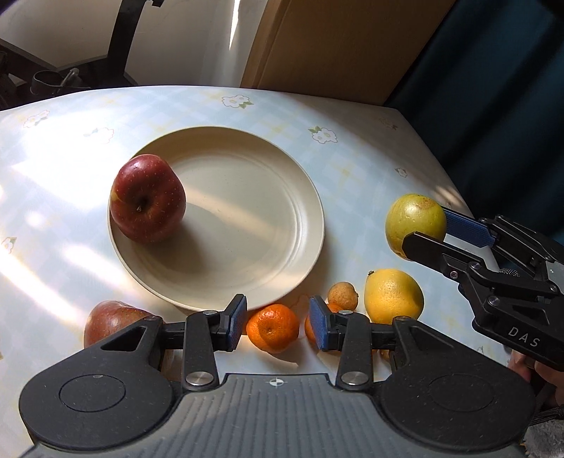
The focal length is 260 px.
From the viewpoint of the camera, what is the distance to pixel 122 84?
1.775 ft

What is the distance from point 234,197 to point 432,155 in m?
0.443

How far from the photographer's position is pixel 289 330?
0.179 metres

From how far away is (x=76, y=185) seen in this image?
204 millimetres

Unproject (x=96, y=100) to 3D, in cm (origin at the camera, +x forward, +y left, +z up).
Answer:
(26.5, 25.4, 19.1)

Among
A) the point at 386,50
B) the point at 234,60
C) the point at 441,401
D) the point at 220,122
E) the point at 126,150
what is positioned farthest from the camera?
the point at 234,60

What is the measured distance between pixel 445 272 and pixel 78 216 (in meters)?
0.290

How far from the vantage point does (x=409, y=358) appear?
0.212ft

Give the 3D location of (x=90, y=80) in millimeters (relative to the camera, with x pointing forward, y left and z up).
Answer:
(473, 501, 422)

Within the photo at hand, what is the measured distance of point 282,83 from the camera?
405 mm

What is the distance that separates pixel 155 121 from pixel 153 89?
3.30 inches

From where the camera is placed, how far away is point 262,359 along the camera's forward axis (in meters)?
0.193

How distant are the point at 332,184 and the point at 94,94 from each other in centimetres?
36.5

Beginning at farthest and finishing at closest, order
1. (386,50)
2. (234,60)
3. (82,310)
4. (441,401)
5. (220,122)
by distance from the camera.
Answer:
1. (234,60)
2. (386,50)
3. (220,122)
4. (82,310)
5. (441,401)

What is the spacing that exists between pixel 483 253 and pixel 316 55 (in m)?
0.454

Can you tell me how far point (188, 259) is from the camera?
20.9 cm

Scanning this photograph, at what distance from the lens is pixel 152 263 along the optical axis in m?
0.193

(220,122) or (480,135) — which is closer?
(220,122)

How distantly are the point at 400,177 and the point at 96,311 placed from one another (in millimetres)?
410

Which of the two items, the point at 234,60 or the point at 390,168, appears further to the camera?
the point at 234,60

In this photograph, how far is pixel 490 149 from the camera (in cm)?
38.5

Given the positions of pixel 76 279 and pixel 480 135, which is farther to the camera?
pixel 480 135

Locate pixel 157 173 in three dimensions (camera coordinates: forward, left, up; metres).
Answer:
(0.167, 0.084, 0.045)
